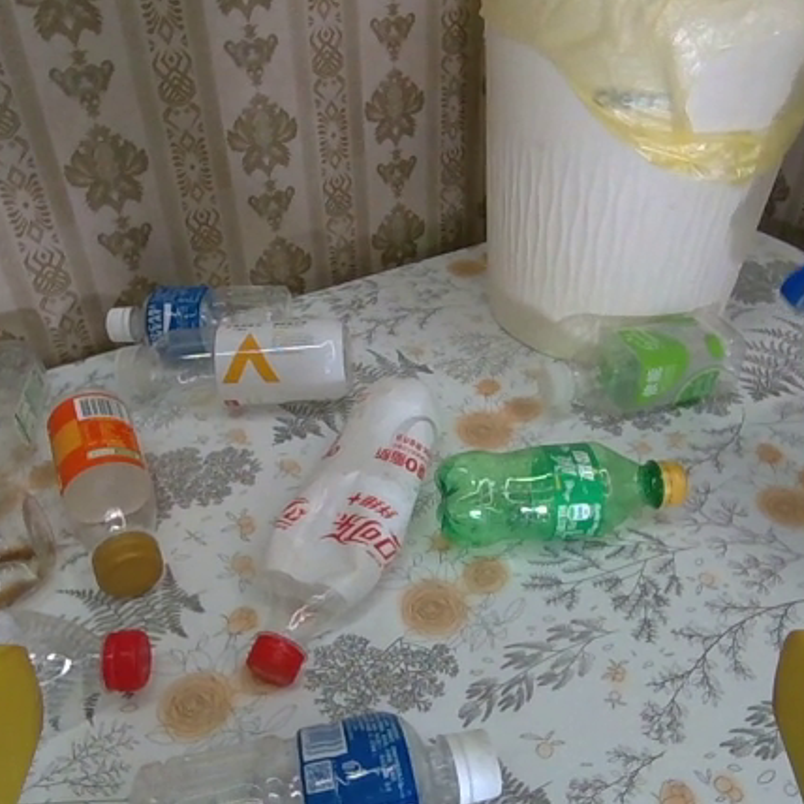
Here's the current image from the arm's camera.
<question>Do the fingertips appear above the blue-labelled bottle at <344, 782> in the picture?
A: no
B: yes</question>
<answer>B</answer>
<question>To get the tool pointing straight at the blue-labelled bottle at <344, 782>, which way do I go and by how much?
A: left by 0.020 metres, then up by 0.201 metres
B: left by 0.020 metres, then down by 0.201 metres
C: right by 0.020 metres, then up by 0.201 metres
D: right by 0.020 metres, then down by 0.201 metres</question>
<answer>B</answer>
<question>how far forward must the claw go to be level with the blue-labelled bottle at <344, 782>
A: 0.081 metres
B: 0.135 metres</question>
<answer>B</answer>
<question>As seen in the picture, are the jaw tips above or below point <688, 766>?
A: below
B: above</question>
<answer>B</answer>
